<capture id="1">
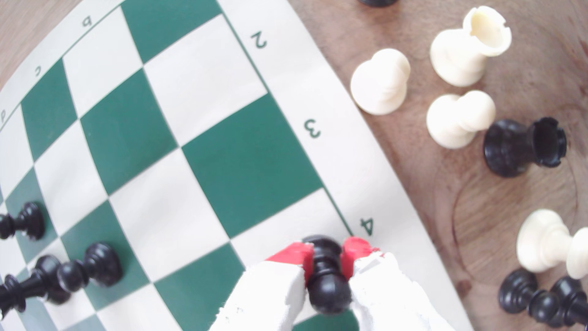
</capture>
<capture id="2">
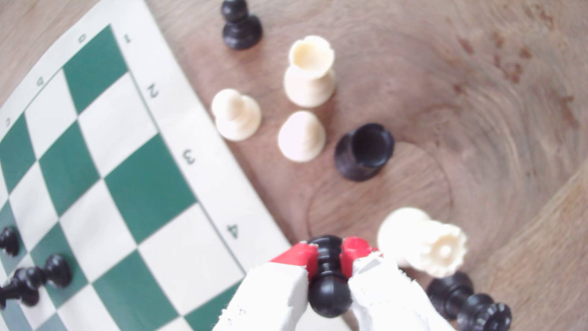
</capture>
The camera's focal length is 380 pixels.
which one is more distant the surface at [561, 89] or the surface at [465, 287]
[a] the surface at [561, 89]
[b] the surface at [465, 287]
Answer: [a] the surface at [561, 89]
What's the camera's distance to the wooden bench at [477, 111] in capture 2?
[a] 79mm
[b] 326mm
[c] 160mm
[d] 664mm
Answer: [c] 160mm
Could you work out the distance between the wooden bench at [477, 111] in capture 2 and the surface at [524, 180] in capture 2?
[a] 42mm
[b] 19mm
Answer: [a] 42mm
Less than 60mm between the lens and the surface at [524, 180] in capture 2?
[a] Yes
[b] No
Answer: [b] No
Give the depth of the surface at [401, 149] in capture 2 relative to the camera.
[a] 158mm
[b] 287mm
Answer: [a] 158mm
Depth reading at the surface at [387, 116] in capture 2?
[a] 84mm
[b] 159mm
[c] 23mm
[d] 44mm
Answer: [b] 159mm
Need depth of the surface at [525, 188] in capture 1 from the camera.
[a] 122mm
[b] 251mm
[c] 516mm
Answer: [a] 122mm
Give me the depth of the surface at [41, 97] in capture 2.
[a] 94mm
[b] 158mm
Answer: [b] 158mm
